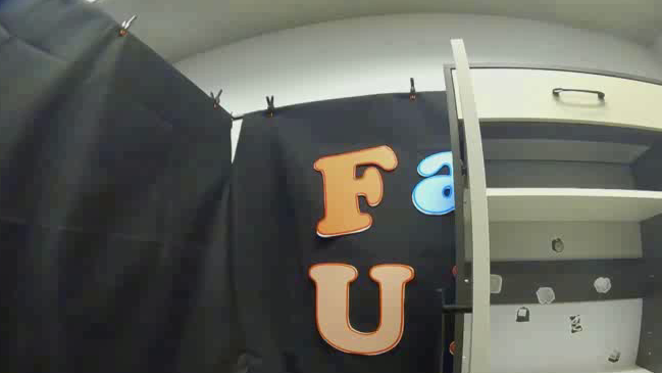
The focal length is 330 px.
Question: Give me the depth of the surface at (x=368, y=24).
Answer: around 2.132 m

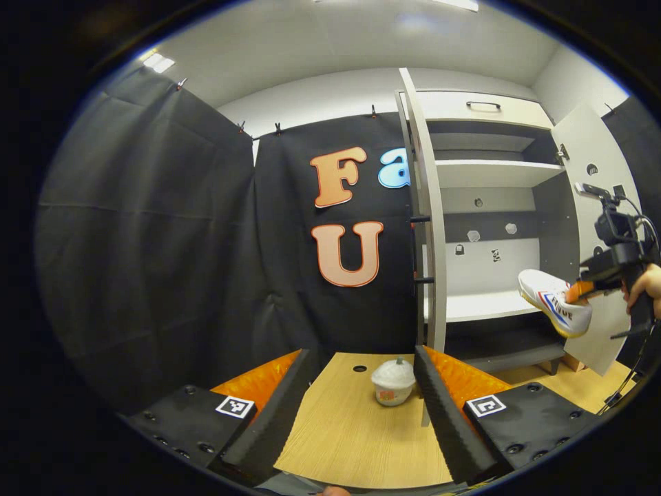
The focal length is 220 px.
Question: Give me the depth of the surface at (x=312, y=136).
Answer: around 1.028 m

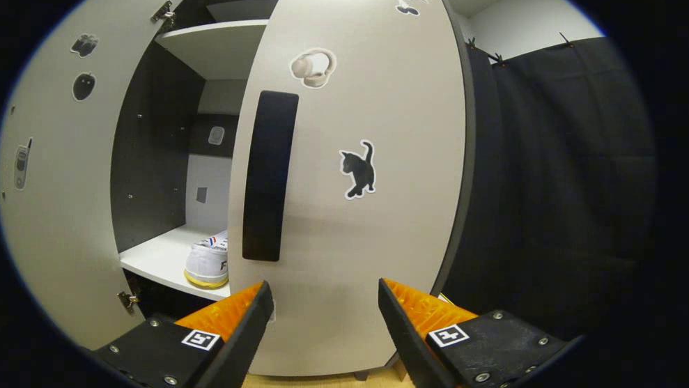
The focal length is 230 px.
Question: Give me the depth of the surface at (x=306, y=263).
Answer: around 0.209 m

